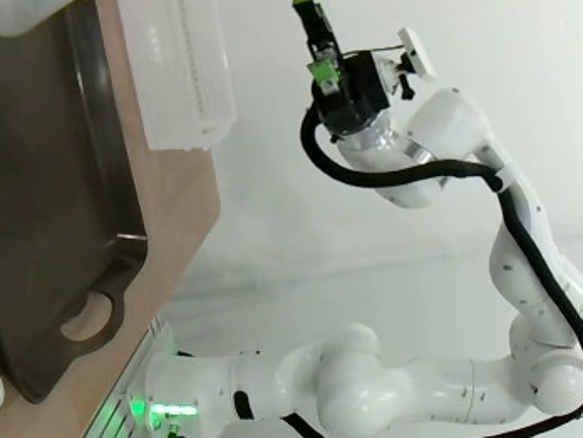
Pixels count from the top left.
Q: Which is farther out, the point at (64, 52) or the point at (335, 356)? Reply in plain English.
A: The point at (335, 356), by depth.
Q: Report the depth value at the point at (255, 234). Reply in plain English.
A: Estimated at 1.761 m.
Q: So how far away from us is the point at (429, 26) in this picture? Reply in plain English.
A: About 1.447 m from the camera.
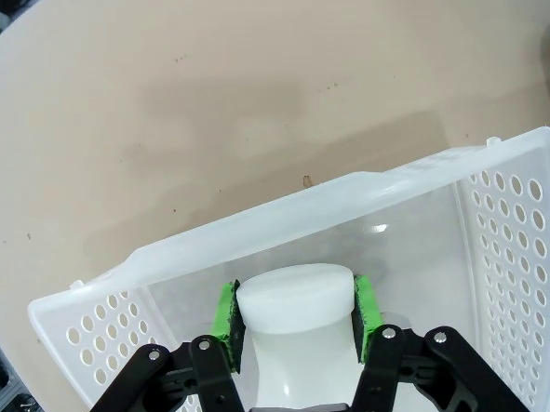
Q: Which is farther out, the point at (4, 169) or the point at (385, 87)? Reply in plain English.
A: The point at (4, 169), by depth.
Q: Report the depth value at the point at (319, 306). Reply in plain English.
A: Estimated at 0.126 m.
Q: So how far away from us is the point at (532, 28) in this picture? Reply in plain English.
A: About 0.132 m from the camera.
